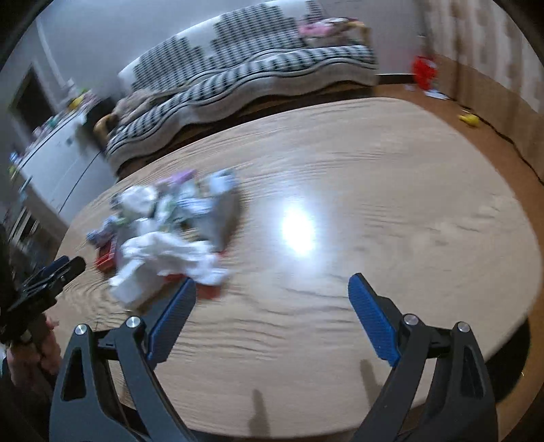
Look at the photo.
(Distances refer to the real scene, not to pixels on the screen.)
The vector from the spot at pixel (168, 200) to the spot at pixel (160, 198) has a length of 19 mm.
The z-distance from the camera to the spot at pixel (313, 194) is 255 mm.
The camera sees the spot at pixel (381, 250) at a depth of 187 mm.
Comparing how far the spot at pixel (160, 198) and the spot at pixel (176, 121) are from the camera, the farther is the spot at pixel (176, 121).
